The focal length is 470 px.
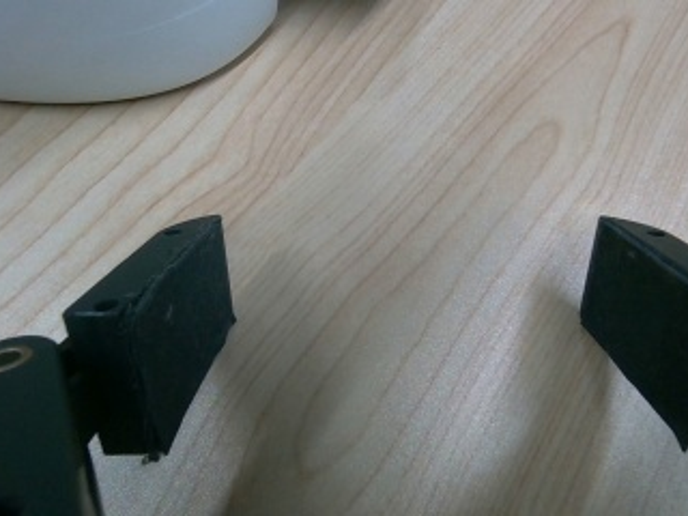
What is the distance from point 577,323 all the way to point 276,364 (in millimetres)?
66

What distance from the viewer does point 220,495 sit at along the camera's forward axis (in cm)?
9.0

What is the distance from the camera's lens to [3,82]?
0.405 ft

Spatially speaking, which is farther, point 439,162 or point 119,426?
point 439,162

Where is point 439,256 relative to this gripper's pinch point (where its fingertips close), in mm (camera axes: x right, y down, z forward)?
(5, -2, -3)

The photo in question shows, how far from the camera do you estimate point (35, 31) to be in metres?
0.109

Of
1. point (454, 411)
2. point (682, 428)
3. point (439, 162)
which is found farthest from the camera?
point (439, 162)

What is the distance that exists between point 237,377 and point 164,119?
7.3cm

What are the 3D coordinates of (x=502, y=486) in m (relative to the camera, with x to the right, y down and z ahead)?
(0.030, 0.044, 0.088)

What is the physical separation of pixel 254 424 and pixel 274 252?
3.8cm

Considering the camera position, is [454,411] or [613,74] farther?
[613,74]

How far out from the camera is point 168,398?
0.241 feet

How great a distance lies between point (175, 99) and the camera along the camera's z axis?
13.1 centimetres

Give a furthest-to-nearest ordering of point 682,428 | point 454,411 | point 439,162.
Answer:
1. point 439,162
2. point 454,411
3. point 682,428

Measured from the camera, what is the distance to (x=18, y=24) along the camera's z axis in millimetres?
108

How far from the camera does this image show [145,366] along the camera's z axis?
0.067 m

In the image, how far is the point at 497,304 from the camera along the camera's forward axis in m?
0.103

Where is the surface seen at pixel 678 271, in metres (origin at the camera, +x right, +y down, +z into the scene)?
(0.049, 0.002, 0.064)

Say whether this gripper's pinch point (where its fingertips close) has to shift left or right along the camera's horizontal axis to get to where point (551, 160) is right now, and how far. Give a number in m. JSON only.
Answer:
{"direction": "right", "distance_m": 0.036}

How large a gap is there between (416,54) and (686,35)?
83 millimetres

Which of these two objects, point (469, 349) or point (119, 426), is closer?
point (119, 426)

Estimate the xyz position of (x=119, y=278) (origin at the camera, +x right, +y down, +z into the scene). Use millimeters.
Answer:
(-32, 3, 69)

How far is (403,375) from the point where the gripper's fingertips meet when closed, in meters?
0.027

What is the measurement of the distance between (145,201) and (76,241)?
0.018m

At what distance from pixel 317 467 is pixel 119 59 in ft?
0.344

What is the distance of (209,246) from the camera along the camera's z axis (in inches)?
3.34

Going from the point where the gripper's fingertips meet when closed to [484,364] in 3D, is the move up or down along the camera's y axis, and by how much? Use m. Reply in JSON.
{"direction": "down", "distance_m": 0.021}
